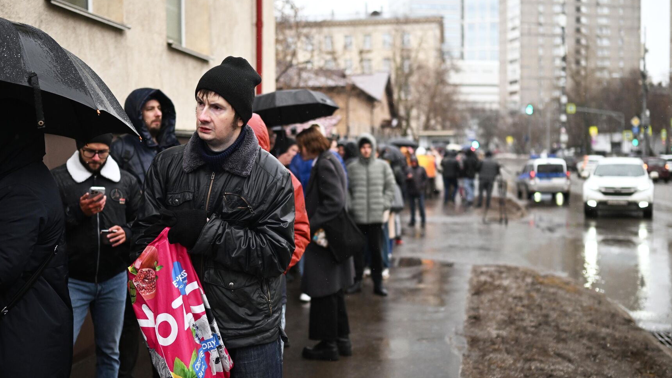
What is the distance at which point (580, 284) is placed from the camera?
986 centimetres

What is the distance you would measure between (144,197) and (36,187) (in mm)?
432

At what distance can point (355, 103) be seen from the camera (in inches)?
1668

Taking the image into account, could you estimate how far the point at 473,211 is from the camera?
2155 centimetres

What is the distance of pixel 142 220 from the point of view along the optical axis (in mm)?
2897

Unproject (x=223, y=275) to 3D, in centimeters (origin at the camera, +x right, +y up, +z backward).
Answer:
(-46, -36, -282)

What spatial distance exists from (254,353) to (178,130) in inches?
254

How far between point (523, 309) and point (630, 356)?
1.83m

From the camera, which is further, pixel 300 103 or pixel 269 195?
pixel 300 103

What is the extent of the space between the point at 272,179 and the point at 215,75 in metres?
0.50

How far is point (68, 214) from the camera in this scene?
4.10 metres

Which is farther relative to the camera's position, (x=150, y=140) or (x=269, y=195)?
(x=150, y=140)

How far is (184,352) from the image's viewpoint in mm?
2685

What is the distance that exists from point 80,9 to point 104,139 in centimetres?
293

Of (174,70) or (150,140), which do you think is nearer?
(150,140)

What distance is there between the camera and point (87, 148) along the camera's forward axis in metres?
4.22

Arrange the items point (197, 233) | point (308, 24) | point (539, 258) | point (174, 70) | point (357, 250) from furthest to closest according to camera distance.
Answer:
1. point (308, 24)
2. point (539, 258)
3. point (174, 70)
4. point (357, 250)
5. point (197, 233)

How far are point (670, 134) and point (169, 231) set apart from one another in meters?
75.0

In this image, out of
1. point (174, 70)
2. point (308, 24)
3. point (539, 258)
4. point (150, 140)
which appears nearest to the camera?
point (150, 140)

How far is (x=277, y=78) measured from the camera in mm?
25498

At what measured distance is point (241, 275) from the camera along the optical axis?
2.83m

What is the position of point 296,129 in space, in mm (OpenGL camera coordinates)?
(-702, 1057, -12195)

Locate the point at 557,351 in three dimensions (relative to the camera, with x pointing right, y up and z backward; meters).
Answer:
(1.99, -1.46, -6.12)
